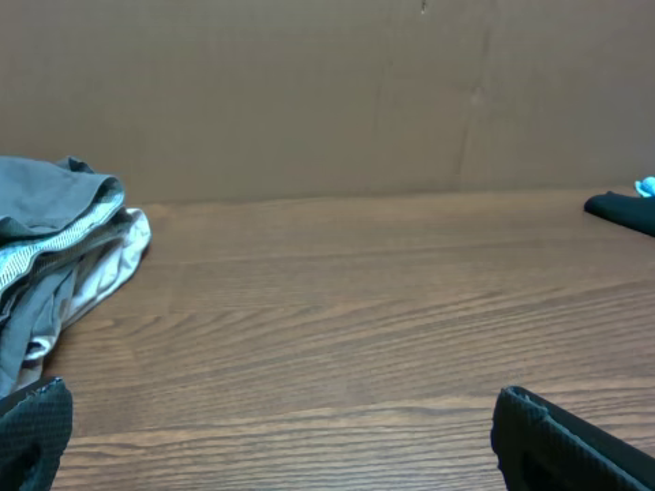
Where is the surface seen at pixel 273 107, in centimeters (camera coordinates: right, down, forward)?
(-7.1, -17.9, 56.8)

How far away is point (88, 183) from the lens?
1.263 feet

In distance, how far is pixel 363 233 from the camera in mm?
553

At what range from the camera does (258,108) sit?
564 mm

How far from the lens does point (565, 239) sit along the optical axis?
57.9 centimetres

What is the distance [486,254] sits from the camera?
529 mm

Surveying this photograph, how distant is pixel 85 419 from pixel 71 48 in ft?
1.351

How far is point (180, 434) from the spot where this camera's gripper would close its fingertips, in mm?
224

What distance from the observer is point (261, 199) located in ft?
2.055

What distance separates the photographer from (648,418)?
1.094 ft

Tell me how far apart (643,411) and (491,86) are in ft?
1.493

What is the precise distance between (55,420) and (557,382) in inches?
14.31

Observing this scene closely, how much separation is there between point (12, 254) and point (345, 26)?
444 mm

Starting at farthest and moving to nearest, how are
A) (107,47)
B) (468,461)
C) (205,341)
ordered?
(107,47) > (205,341) > (468,461)

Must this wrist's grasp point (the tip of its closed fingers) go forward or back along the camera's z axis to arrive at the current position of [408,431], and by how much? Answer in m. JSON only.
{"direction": "forward", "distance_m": 0.208}

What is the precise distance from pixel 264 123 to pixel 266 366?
0.347 metres

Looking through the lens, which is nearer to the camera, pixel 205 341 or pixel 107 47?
pixel 205 341

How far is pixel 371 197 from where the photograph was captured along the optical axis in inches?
26.10

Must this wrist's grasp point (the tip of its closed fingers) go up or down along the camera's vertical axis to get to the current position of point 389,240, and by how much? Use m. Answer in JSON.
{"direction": "up", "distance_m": 0.040}

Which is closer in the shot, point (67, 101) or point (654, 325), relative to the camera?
point (654, 325)

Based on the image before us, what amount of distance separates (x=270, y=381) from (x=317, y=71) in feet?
1.304

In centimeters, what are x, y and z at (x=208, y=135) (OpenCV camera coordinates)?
(-15.6, -14.3, 56.4)

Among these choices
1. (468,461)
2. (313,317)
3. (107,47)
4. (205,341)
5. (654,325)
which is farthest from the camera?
(107,47)

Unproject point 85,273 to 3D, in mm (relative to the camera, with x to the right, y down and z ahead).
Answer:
(-216, 25, 376)

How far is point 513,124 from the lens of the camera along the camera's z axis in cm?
68.0

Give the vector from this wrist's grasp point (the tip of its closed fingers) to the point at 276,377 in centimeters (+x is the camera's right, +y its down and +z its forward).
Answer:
(-2.9, 6.6, 23.9)

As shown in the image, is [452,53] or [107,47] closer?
[107,47]
